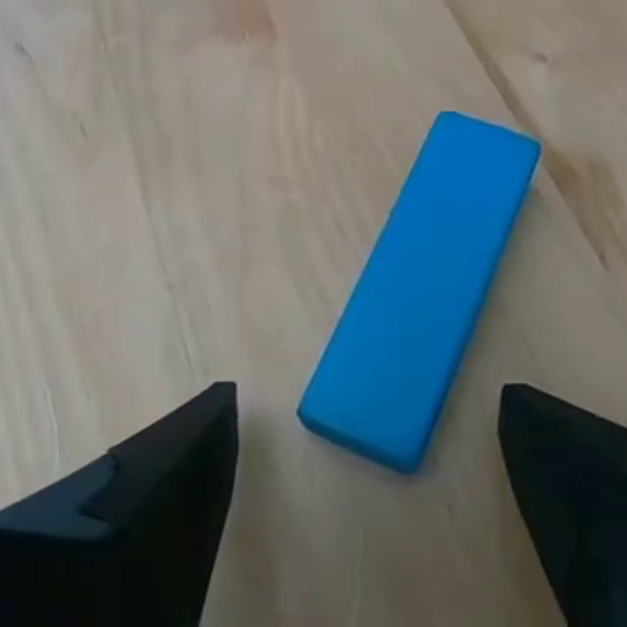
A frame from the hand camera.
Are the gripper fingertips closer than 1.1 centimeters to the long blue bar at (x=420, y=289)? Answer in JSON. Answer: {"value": false}
